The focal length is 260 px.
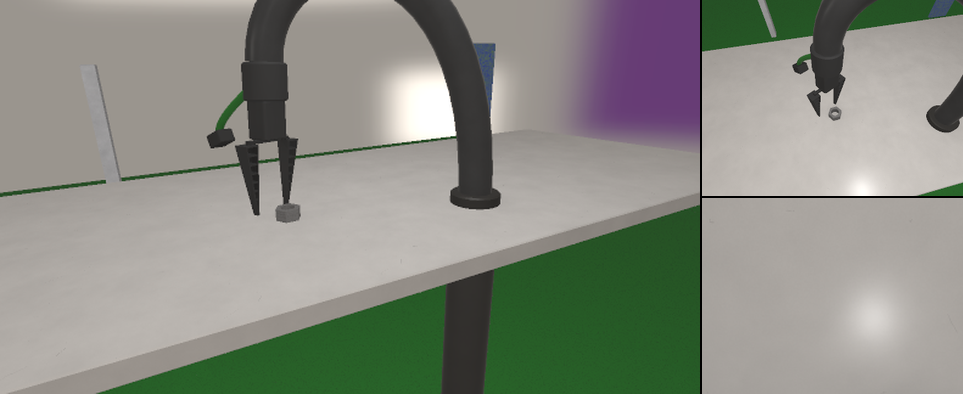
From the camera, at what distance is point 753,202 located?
0.118 m

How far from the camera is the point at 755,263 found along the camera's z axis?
12.6cm

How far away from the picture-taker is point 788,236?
12.1 centimetres

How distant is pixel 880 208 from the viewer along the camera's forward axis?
112 millimetres

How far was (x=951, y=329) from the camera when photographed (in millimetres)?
124

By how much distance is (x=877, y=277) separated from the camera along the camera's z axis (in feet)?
0.396

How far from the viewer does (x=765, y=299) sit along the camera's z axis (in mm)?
131
